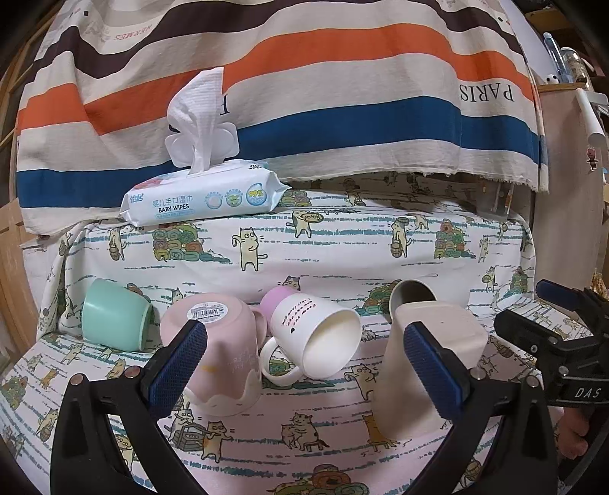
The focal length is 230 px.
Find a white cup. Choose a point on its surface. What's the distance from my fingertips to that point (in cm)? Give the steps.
Where the fingertips would meet: pixel (302, 315), depth ≈ 13.1 cm
White cup: pixel (314, 327), depth ≈ 19.4 cm
Forward = object depth − fingertip depth = 19.4 − 13.1 = 6.3 cm
Right of the fingertips ≈ 1.0 cm
Down from the fingertips ≈ 2.8 cm
Total distance = √(forward² + right² + down²) = √(6.3² + 1.0² + 2.8²) = 7.0 cm
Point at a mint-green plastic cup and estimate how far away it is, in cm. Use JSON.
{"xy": [115, 318], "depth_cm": 21.4}
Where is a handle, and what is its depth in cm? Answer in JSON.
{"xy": [295, 373], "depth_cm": 19.8}
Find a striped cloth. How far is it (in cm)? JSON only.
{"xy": [333, 88], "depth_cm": 27.4}
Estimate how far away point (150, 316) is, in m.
0.27
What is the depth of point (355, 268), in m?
0.29
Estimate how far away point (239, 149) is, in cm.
30.7
